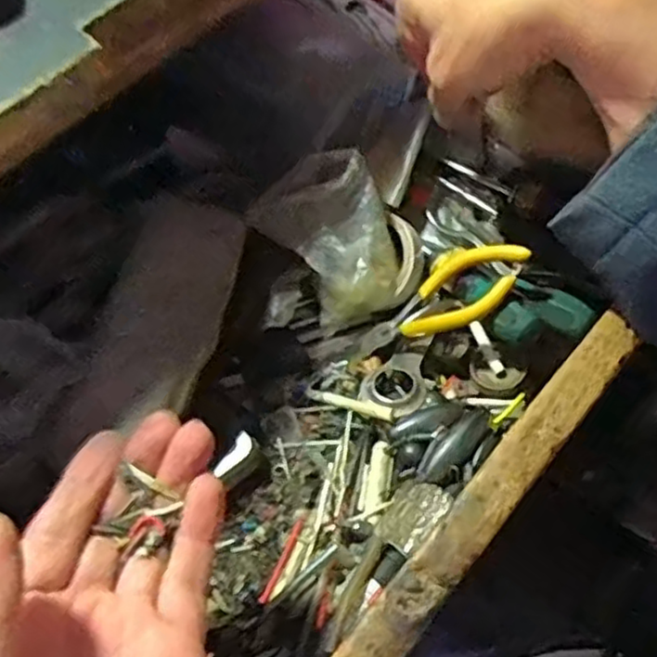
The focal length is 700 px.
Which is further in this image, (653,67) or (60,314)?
(60,314)

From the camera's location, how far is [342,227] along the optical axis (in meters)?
0.40

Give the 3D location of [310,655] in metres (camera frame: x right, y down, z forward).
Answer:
(-0.008, 0.151, 0.322)

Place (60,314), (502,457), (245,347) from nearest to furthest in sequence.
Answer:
(502,457) < (60,314) < (245,347)

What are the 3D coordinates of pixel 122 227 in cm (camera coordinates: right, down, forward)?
(-11.5, -5.6, 38.6)

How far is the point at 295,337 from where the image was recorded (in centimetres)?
42.0

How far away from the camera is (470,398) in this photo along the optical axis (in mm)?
398

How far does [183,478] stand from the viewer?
26.5cm

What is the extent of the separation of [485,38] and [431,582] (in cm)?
21.9

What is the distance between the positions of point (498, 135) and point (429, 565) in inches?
11.20

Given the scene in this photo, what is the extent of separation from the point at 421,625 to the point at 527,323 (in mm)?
175

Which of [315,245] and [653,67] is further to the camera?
[315,245]

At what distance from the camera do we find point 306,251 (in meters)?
0.39

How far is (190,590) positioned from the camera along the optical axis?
0.825 ft

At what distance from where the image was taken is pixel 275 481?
388 millimetres

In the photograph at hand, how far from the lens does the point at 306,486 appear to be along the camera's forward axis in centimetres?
38.3

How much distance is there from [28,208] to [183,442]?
0.614ft

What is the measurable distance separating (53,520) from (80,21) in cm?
19.4

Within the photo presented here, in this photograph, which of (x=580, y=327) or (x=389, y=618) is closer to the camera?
(x=389, y=618)

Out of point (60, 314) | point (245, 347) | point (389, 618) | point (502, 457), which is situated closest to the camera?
point (389, 618)

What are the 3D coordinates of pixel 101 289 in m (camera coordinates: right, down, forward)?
(-0.125, -0.022, 0.383)

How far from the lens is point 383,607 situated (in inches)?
10.00

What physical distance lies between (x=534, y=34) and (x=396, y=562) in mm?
246
